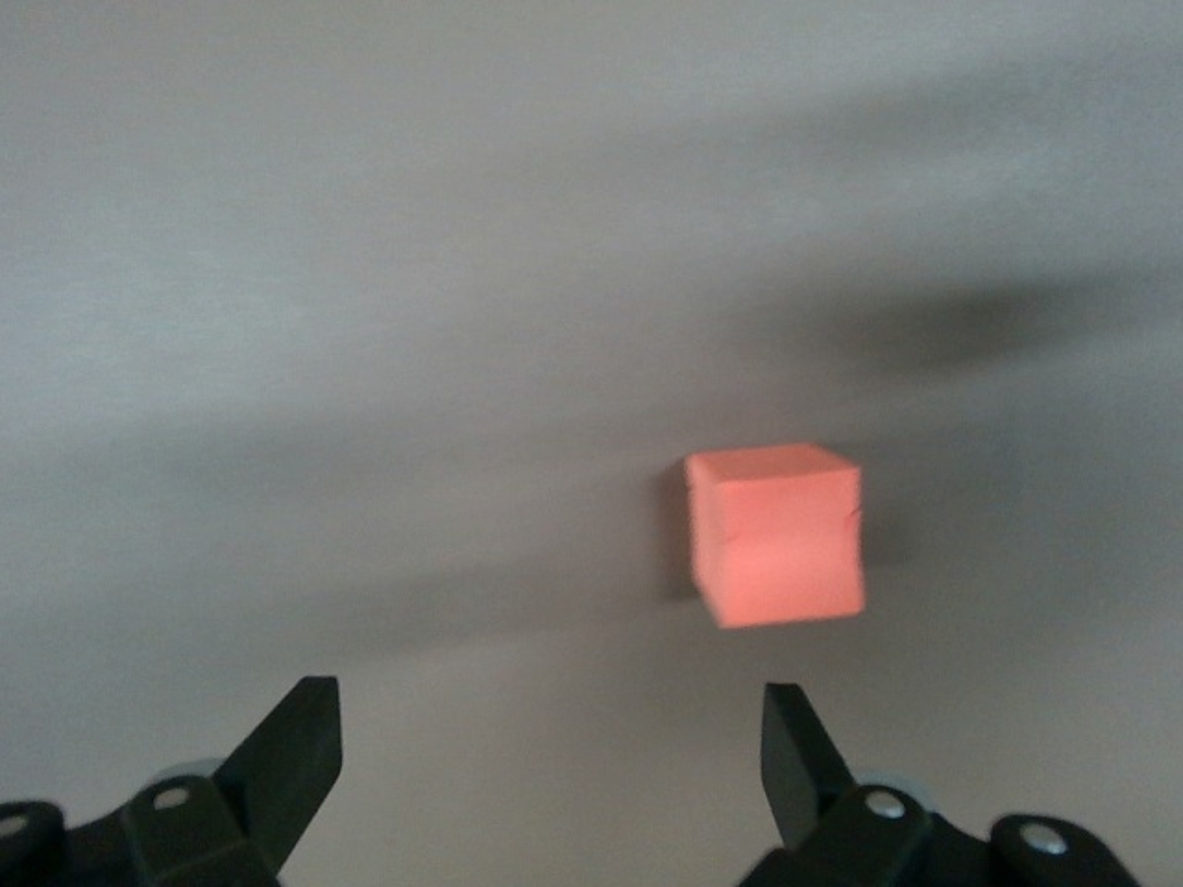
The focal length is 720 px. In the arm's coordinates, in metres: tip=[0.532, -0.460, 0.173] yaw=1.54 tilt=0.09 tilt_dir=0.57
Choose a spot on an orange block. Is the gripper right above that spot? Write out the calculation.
Orange block: pixel (777, 536)
Spot straight below the gripper: (557, 522)
Error right in the image ≈ 0.088 m
Error up in the image ≈ 0.008 m
Image right, in the arm's axes = (cos(yaw), sin(yaw)) = (cos(1.54), sin(1.54)) = (0.031, 1.000)
Image up, in the arm's axes = (-sin(yaw), cos(yaw)) = (-1.000, 0.031)
Move = error right × image right + error up × image up = 0.088 × (0.031, 1.000) + 0.008 × (-1.000, 0.031) = (-0.005, 0.088) m
New position = tip + move = (0.532, -0.460) + (-0.005, 0.088) = (0.527, -0.372) m
Length of the move = √((-0.005)² + 0.088²) = 0.088 m
Lined up (within 0.02 m)? 0.088 ≥ 0.02, so no
